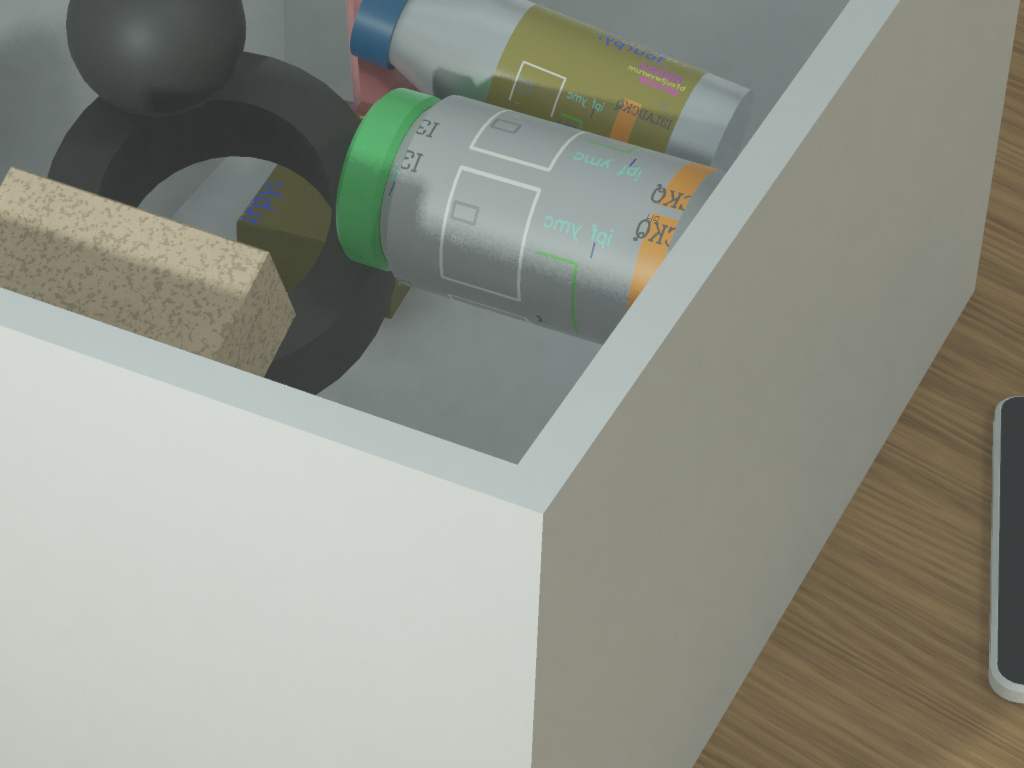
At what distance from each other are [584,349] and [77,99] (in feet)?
0.670

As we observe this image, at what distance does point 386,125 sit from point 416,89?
0.076 meters

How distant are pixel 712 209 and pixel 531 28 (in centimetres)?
15.5

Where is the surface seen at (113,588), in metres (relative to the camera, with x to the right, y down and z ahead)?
(-0.110, 0.056, 0.902)

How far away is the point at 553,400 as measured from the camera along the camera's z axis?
1169 mm

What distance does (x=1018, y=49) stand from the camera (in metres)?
1.347

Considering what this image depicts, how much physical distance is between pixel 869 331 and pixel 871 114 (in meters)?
0.111

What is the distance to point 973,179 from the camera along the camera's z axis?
1.163 m

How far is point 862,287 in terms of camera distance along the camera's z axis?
3.457ft

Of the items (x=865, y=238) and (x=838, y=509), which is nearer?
(x=865, y=238)

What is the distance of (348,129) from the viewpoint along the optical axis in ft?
3.456

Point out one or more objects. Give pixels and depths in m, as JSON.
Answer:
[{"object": "jar", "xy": [513, 210], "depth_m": 0.974}]

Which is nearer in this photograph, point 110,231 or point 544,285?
point 110,231

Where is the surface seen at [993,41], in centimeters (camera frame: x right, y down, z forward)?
(16.5, -11.8, 112.2)

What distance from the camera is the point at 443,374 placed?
1.178 m

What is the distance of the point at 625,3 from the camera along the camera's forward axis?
120.2 cm

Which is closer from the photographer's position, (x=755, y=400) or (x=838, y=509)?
(x=755, y=400)

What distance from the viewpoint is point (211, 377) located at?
0.843 meters
